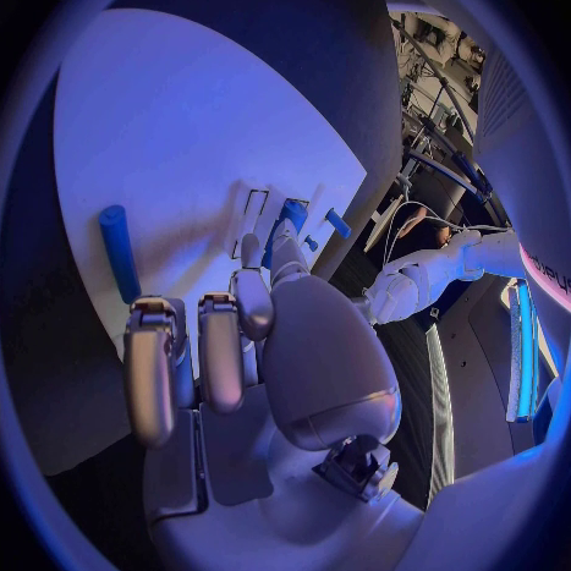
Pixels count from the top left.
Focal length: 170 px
1. Need the closer of the spot at (201, 246) and the spot at (165, 214) to the camera.
the spot at (165, 214)
2. Need to know how much deeper the spot at (338, 180) is than the spot at (139, 223). Use cm. No need to be exact. Say it as you would aloud.
fourteen centimetres
3. Depth-wise, which is further back, the spot at (168, 230) or the spot at (309, 130)?
the spot at (309, 130)
4. Find the depth of the spot at (344, 159). Use cm. No need to be exact. Say it as you would aloud.
nineteen centimetres
5. Please give distance of the spot at (201, 246) from the spot at (168, 230). Use cm. No need to be exact. Say it as you would aloud.
three centimetres
6. What's the spatial distance between the spot at (309, 130) and the spot at (165, 214) in cm? No need to be exact. Say it as you would aloud.
thirteen centimetres
